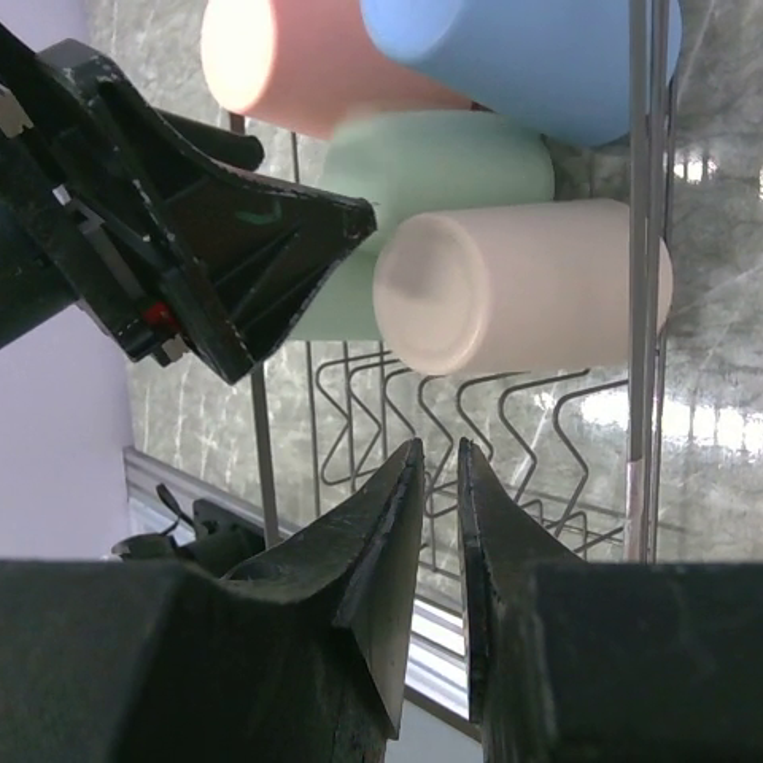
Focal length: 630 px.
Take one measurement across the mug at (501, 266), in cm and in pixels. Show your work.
True size ≈ 6.2 cm
Edges: (499, 209), (506, 371)
Size in pixels = sqrt((506 - 499)^2 + (371 - 209)^2) = 162 px
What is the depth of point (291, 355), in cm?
55.9
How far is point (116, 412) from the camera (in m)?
0.814
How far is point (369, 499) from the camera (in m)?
0.105
